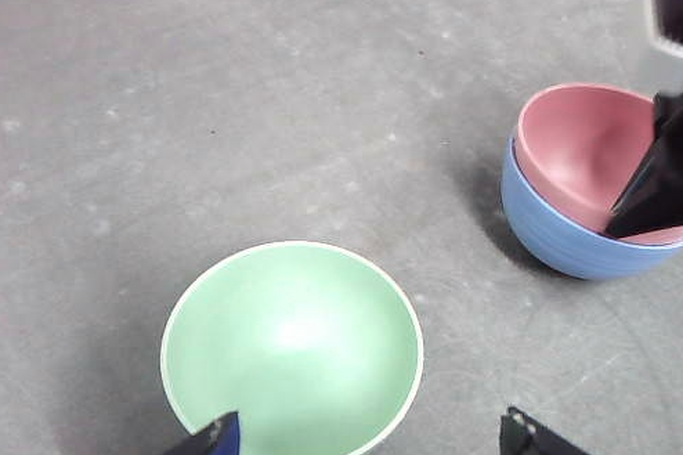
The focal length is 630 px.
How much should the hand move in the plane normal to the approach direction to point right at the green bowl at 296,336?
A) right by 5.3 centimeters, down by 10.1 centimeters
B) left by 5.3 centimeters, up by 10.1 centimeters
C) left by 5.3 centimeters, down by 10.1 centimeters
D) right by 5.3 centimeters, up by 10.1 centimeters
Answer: C
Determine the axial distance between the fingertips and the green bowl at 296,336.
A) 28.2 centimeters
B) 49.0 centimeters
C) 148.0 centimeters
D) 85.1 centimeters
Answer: A
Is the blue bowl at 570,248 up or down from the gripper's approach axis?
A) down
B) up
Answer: A
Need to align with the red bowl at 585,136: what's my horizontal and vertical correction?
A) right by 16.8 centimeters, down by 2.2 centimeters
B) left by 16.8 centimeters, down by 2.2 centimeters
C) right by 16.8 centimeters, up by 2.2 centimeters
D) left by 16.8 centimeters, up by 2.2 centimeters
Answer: C
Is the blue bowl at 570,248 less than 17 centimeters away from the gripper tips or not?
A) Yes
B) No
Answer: B
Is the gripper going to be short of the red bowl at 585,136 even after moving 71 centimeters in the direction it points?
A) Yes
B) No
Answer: B
